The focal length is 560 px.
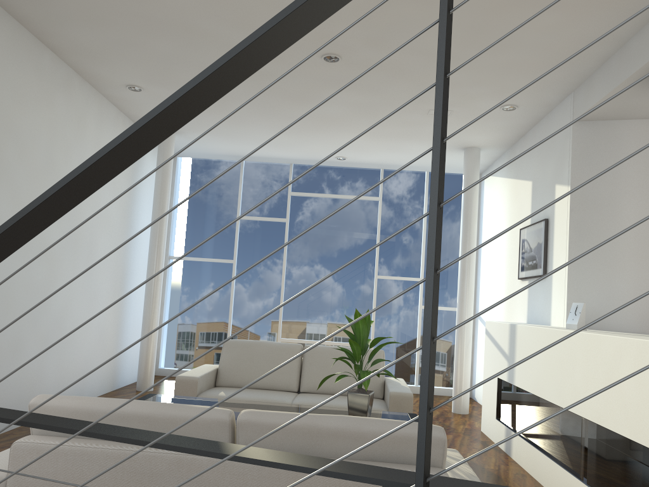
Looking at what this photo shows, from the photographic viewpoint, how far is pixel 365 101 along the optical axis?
13.6 feet

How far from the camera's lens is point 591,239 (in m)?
3.61

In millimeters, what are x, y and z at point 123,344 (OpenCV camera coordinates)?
(-1846, 795, 5170)

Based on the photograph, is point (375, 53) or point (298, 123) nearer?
point (375, 53)

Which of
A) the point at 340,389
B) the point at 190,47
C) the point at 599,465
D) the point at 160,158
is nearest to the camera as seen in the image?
the point at 599,465

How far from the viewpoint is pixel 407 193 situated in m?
6.20

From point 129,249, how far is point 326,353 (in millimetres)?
2147

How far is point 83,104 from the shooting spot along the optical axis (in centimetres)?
411

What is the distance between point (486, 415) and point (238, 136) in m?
3.27

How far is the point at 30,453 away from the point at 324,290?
459 cm

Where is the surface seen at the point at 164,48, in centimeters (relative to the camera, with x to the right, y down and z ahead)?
(-99, -130, 348)

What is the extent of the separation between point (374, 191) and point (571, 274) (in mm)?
2902

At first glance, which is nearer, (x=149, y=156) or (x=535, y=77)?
(x=535, y=77)

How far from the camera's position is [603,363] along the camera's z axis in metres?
2.43

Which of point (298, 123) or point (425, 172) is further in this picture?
point (425, 172)

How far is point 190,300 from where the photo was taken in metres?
6.16

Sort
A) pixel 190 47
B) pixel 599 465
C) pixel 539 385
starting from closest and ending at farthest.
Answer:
pixel 599 465 → pixel 539 385 → pixel 190 47

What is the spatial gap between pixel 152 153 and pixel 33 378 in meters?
2.67

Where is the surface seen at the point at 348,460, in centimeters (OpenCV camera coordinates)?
(7, 59, 164)

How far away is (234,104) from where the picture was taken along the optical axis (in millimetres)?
4416

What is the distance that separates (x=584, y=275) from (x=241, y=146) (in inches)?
136

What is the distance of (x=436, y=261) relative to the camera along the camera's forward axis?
21.5 inches

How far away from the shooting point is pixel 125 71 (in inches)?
154
